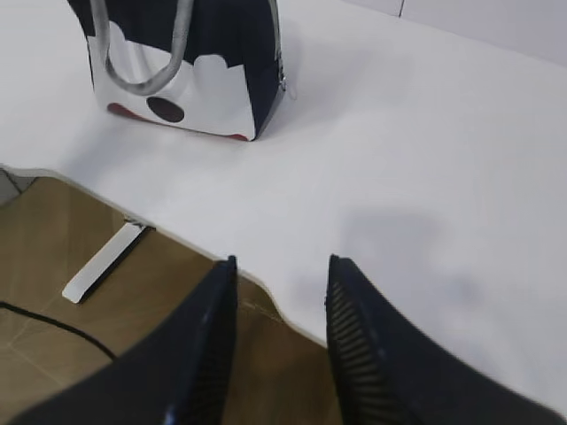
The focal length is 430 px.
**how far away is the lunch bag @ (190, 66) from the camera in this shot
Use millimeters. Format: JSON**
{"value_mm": 501}

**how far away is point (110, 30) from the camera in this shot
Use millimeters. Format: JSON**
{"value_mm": 506}

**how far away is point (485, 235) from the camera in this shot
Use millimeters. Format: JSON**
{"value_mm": 506}

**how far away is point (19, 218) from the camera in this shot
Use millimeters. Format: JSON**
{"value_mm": 1519}

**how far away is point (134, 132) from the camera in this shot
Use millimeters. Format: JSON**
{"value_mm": 600}

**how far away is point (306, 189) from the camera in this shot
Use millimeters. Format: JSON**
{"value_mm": 544}

